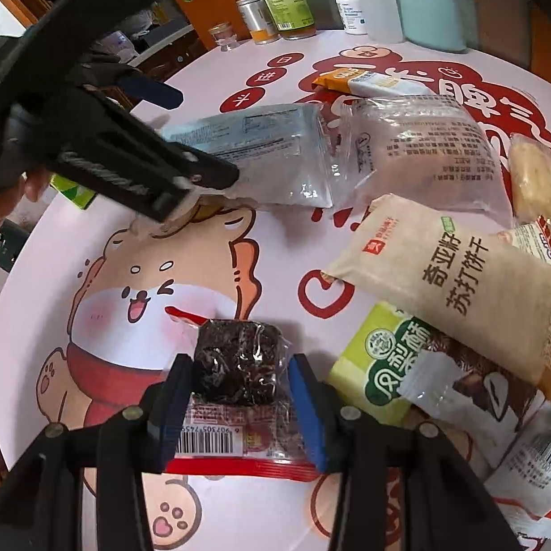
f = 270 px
If an outpainting tool extended the scene outward past the beige packet located at 474,287, away from the green packet located at 367,376, which border would grow, right or left? Answer in JSON.
Answer: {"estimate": "right"}
Reading the scene left to right like a line of text, which comes first, the dark brown snack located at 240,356 or the green packet located at 367,376? Answer in JSON.
Answer: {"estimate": "the dark brown snack"}
If the dark brown snack and the beige packet located at 474,287 were accidentally swapped, on which side of the beige packet located at 474,287 would the dark brown snack then be, left or right? Answer in JSON.
Answer: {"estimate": "right"}
